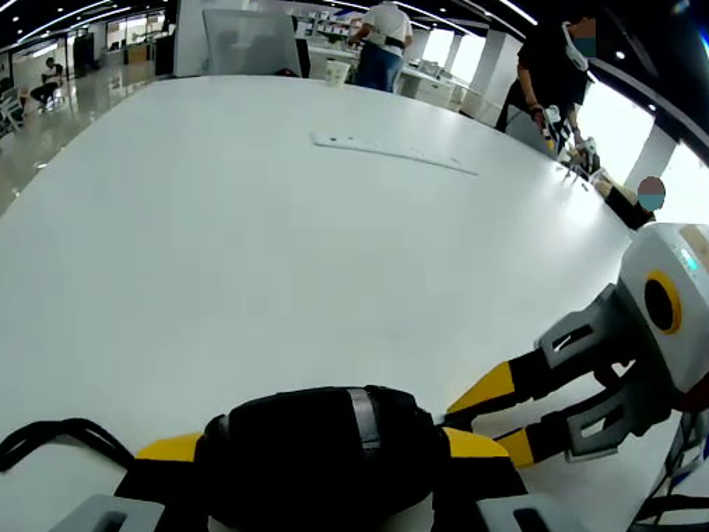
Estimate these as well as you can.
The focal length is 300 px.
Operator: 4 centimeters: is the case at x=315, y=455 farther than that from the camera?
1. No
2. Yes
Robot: 2
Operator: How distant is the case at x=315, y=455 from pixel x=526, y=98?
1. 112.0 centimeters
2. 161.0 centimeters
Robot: 2
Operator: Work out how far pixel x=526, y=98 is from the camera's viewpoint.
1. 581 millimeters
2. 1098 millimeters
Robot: 2
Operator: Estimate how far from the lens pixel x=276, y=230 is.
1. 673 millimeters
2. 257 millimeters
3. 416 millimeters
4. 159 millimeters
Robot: 2
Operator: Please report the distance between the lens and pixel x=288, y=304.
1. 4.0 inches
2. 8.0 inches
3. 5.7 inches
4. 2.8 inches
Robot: 2
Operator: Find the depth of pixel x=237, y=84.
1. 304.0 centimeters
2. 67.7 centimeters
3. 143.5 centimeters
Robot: 2
